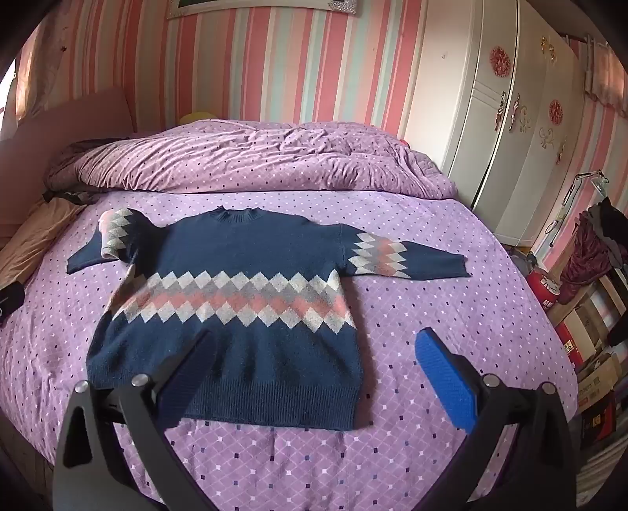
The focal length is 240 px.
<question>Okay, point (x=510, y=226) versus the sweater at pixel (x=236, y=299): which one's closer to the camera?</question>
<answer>the sweater at pixel (x=236, y=299)</answer>
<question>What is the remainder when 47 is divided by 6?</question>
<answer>The remainder is 5.</answer>
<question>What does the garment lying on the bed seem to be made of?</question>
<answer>It seems to be made of a soft knitted fabric, such as wool or a similar yarn.</answer>
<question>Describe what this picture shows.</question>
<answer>A dark blue sweater with pink, grey and white zigzag bands is spread out on a bed with purple patterned bedding, with two dark gripper fingers in the foreground and striped wallpaper and a pale wardrobe behind.</answer>
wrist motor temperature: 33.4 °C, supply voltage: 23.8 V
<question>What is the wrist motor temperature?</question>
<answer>The wrist motor temperature is 33.4 °C.</answer>
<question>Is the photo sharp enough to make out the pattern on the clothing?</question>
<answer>Yes, the photo is clear enough to make out the pattern easily.</answer>
